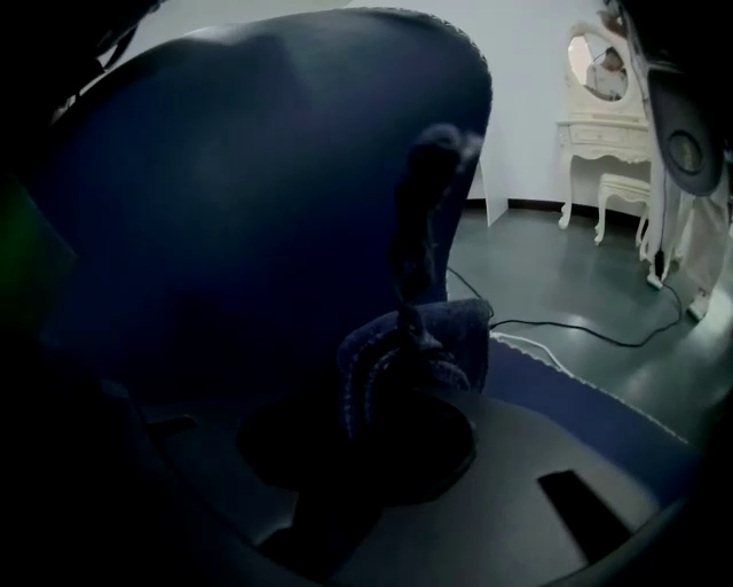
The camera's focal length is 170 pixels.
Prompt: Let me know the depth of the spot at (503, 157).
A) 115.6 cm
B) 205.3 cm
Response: A

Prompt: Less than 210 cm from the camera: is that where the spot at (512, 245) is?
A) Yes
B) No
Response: A

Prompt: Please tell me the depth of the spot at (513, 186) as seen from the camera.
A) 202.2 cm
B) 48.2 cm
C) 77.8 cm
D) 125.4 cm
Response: D

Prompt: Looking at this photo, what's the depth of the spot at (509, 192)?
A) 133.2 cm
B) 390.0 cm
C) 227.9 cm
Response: A

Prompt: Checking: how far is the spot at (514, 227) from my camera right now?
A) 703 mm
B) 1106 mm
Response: B

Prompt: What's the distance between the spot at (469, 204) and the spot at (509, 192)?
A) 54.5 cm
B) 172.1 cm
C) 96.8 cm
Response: A

